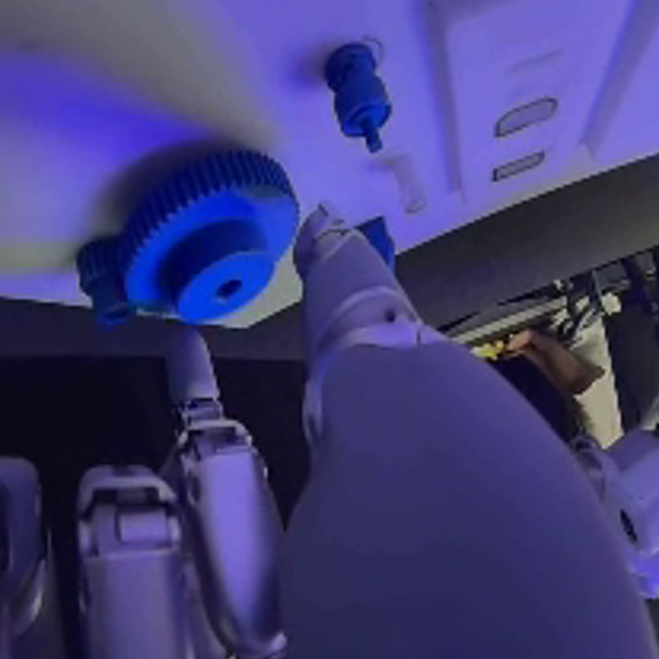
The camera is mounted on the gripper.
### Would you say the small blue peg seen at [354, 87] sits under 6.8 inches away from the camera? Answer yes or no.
yes

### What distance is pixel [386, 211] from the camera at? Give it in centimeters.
Approximately 20.3 centimeters.

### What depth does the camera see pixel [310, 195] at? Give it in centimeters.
16.5 centimeters from the camera.

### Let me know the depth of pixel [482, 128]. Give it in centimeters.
Approximately 14.0 centimeters.

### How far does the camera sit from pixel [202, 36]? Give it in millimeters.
It's 84 millimeters away.

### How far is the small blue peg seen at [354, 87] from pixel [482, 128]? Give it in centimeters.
About 6.0 centimeters, straight-line.

